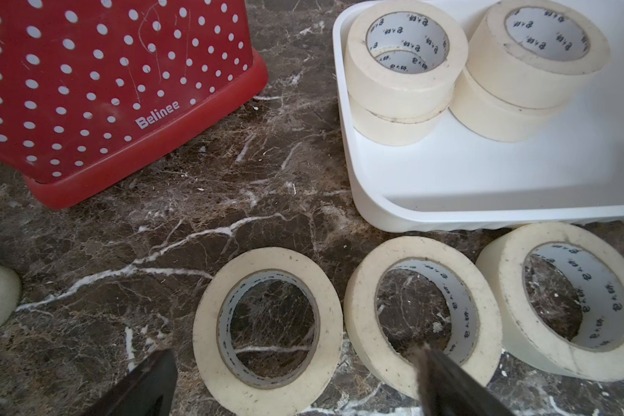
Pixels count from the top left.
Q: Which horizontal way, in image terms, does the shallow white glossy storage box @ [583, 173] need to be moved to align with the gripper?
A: left
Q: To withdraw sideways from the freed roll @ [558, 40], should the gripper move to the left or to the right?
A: left
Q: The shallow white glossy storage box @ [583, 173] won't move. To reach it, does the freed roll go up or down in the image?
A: down
